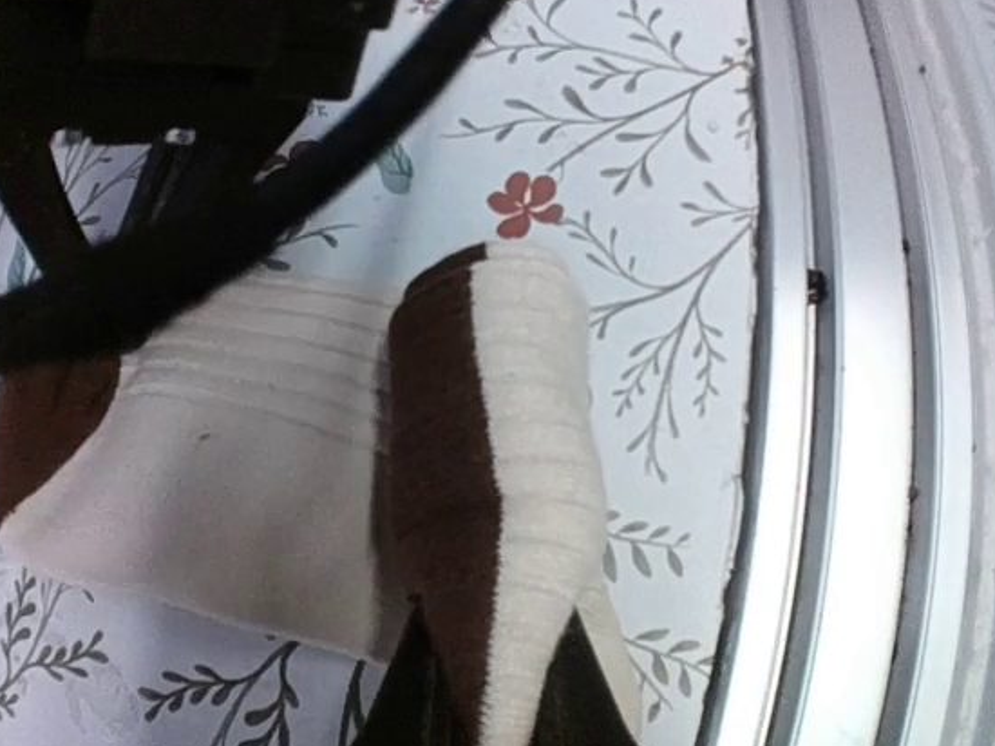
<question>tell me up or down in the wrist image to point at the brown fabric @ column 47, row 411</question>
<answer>up</answer>
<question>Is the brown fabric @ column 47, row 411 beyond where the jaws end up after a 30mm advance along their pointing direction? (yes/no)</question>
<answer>Yes.</answer>
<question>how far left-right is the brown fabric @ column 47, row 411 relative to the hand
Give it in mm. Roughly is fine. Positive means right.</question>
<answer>-112</answer>
